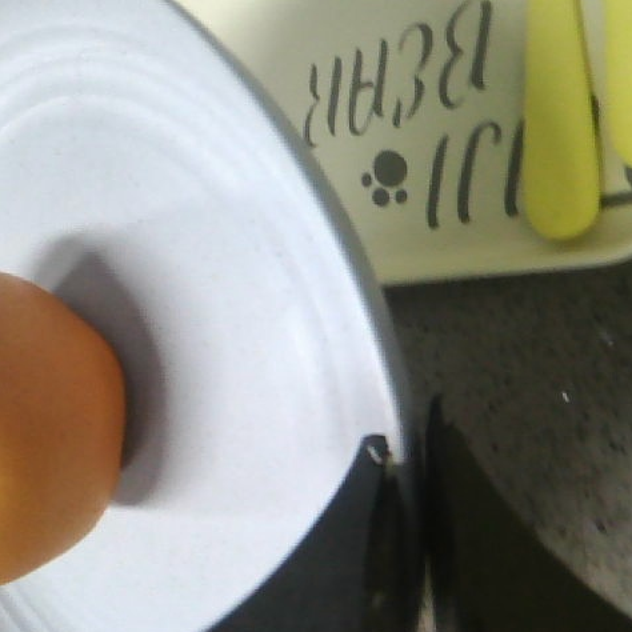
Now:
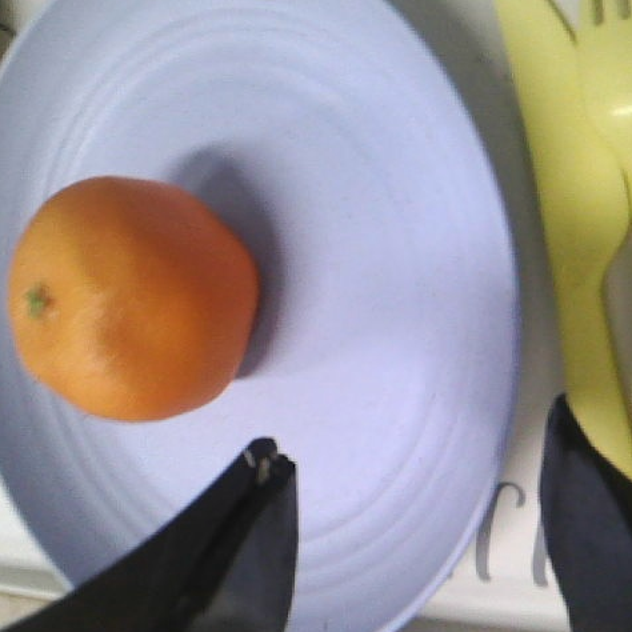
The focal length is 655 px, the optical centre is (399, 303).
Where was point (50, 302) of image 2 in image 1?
out of view
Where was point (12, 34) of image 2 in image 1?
out of view
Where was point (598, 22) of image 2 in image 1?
out of view
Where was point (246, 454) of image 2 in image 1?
on the gripper
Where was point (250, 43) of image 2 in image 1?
out of view
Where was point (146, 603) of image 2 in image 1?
on the gripper
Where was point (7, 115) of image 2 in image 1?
out of view
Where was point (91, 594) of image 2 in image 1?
on the gripper
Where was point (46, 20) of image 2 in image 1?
out of view
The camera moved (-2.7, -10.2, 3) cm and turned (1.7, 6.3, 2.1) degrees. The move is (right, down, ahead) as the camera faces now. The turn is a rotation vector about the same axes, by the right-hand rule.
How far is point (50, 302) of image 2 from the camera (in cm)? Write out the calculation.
In image 1: out of view, so can't triangulate
Depth by eye ≈ 16.9 cm
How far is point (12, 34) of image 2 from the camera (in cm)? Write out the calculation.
In image 1: out of view, so can't triangulate
Depth by eye ≈ 27.5 cm
